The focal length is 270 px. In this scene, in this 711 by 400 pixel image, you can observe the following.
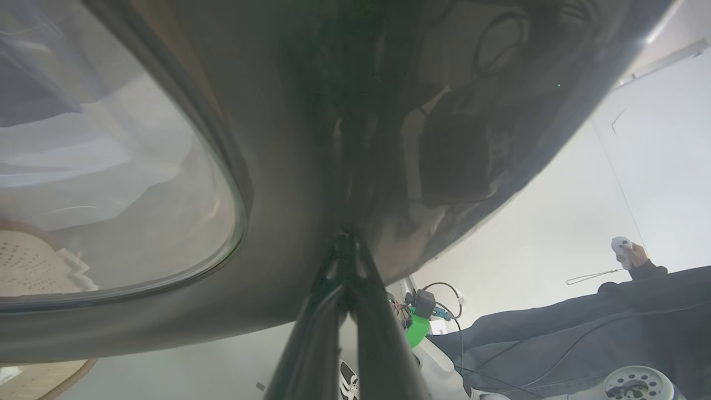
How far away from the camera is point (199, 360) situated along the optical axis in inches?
20.22

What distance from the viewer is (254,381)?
560mm

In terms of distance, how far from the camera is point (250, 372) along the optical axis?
57.2 cm

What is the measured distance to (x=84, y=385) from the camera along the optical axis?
1.240ft
